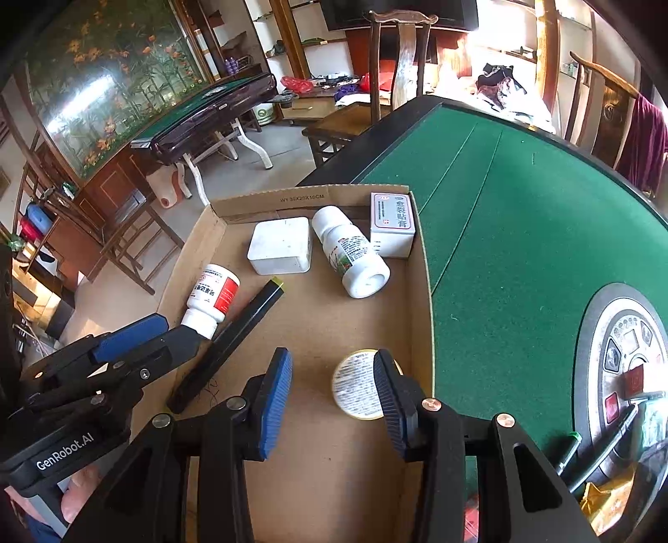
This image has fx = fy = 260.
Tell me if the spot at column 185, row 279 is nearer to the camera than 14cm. Nope
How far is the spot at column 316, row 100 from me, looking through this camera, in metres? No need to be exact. 1.78m
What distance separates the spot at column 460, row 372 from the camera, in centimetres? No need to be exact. 16cm
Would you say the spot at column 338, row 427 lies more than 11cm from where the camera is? Yep
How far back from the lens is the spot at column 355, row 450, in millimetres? 143mm
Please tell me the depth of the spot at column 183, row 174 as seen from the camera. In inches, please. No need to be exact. 67in
